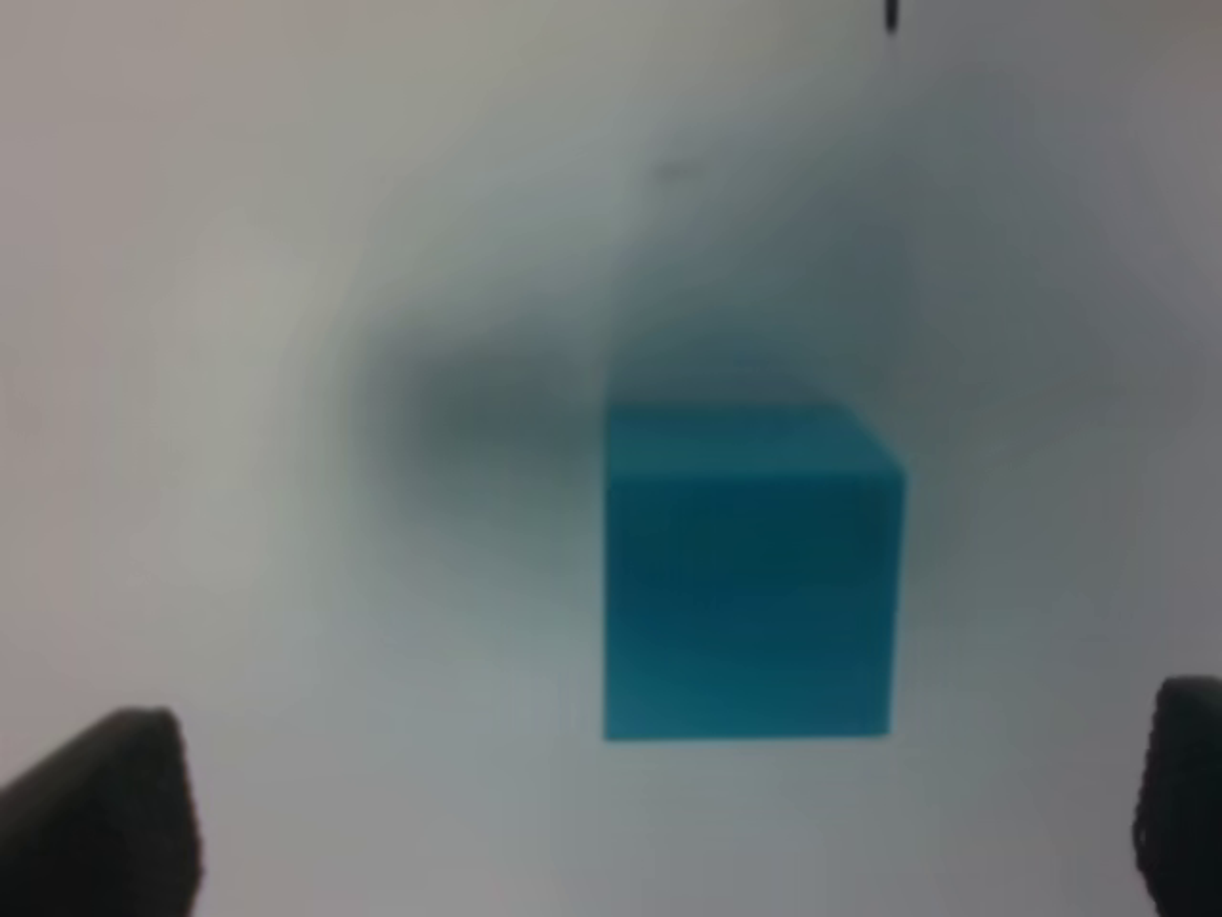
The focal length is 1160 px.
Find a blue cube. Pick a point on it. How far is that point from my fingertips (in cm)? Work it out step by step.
Where the fingertips would meet: pixel (638, 749), depth ≈ 12.0 cm
Blue cube: pixel (757, 516), depth ≈ 16.3 cm
Forward = object depth − fingertip depth = 16.3 − 12.0 = 4.3 cm
Right of the fingertips ≈ 1.7 cm
Down from the fingertips ≈ -2.2 cm
Distance = √(forward² + right² + down²) = √(4.3² + 1.7² + (-2.2)²) = 5.1 cm
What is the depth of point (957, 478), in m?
0.208
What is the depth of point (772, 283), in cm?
20.0
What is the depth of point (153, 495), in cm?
20.3
